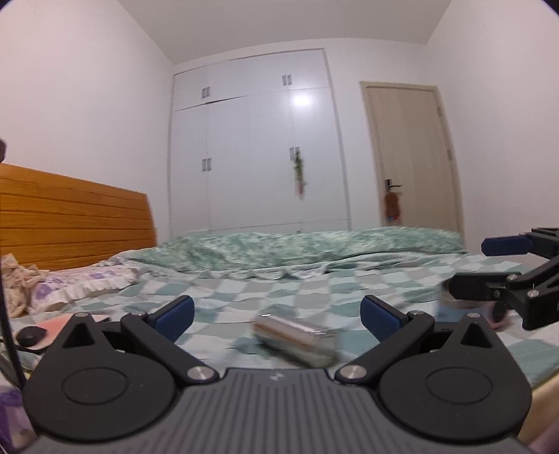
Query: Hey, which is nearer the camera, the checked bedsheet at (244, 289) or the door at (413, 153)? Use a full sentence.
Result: For the checked bedsheet at (244, 289) versus the door at (413, 153), closer to the camera is the checked bedsheet.
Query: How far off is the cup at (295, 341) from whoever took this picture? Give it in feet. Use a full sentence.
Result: Measured from the camera, the cup at (295, 341) is 1.2 feet away.
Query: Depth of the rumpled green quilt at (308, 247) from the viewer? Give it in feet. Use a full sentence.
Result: In camera coordinates, the rumpled green quilt at (308, 247) has a depth of 4.0 feet.
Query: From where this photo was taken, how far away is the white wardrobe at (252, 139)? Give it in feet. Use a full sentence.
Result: The distance between the lens and the white wardrobe at (252, 139) is 8.0 feet.
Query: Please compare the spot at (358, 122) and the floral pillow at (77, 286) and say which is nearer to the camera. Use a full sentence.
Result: The spot at (358, 122) and the floral pillow at (77, 286) differ in depth, and the closer of them is the floral pillow at (77, 286).
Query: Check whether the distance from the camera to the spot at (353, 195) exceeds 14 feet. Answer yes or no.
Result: no
